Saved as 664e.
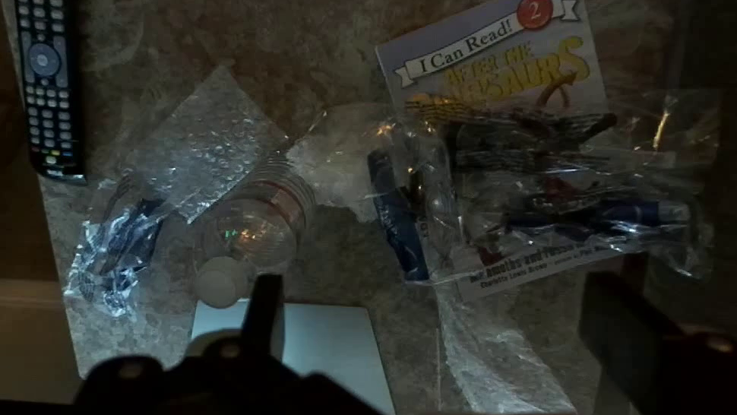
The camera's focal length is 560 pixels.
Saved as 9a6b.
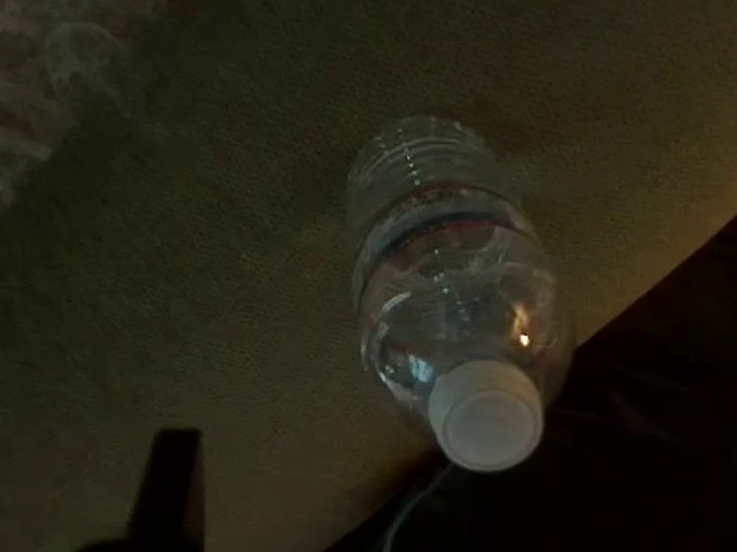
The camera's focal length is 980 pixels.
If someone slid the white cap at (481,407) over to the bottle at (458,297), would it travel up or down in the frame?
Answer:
up
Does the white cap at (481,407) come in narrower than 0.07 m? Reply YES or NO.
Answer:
YES
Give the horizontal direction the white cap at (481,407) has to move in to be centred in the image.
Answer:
left
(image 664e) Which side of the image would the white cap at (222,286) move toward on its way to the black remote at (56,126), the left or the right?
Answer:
left
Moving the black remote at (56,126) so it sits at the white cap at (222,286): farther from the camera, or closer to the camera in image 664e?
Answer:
closer
